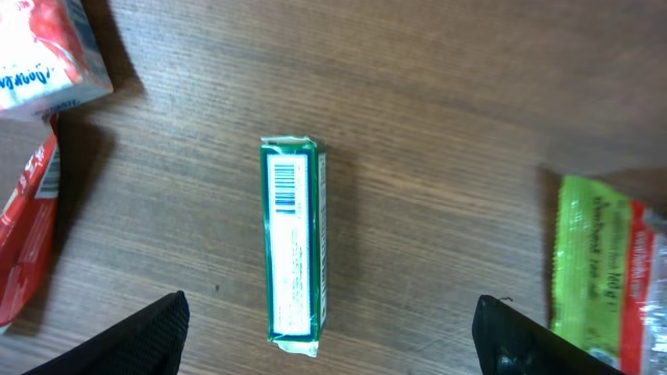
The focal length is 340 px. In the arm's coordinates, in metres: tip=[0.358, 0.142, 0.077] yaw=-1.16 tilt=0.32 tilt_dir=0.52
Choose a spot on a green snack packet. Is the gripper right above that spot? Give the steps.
Green snack packet: at (293, 154)
Spot straight below the gripper: (337, 232)
Gap right in the image: about -0.017 m
Gap up in the image: about 0.043 m
Image right, in the arm's axes = (cos(yaw), sin(yaw)) = (cos(-1.16), sin(-1.16)) = (0.399, -0.917)
Image up, in the arm's axes = (-sin(yaw), cos(yaw)) = (0.917, 0.399)
Move = gap right * image right + gap up * image up = -0.017 * (0.399, -0.917) + 0.043 * (0.917, 0.399) = (0.033, 0.033) m
Target = tip + move = (0.358, 0.142) + (0.033, 0.033) = (0.391, 0.175) m
Distance to move = sqrt(0.033^2 + 0.033^2) = 0.047 m
Lined up (within 0.02 m)? 0.047 >= 0.02, so no
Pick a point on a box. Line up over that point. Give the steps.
Box: at (54, 77)
Spot straight below the gripper: (337, 232)
Gap right in the image: about -0.131 m
Gap up in the image: about 0.078 m
Image right, in the arm's axes = (cos(yaw), sin(yaw)) = (cos(-1.16), sin(-1.16)) = (0.399, -0.917)
Image up, in the arm's axes = (-sin(yaw), cos(yaw)) = (0.917, 0.399)
Move = gap right * image right + gap up * image up = -0.131 * (0.399, -0.917) + 0.078 * (0.917, 0.399) = (0.019, 0.151) m
Target = tip + move = (0.358, 0.142) + (0.019, 0.151) = (0.377, 0.293) m
Distance to move = sqrt(0.019^2 + 0.151^2) = 0.152 m
Lined up before the move (within 0.02 m)? 0.152 >= 0.02, so no
